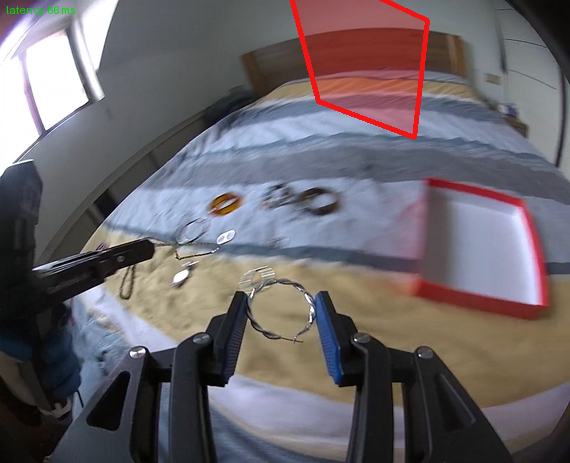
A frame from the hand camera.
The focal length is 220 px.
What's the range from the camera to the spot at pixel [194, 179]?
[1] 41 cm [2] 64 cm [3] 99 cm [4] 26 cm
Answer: 2
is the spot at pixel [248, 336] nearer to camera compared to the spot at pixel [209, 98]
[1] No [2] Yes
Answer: 2
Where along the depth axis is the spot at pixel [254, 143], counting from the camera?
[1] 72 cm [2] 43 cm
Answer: 1
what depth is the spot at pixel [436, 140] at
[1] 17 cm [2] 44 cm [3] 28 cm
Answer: 2
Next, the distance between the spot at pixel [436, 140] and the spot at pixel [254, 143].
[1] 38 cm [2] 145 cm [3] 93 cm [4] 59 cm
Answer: 4
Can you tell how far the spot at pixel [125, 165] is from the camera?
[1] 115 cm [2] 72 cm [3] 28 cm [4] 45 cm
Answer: 1
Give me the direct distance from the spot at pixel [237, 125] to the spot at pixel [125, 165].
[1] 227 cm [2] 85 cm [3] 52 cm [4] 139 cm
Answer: 2
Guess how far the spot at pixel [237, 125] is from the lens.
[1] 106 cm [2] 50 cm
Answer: 1
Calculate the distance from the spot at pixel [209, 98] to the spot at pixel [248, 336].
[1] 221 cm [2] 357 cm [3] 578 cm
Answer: 1
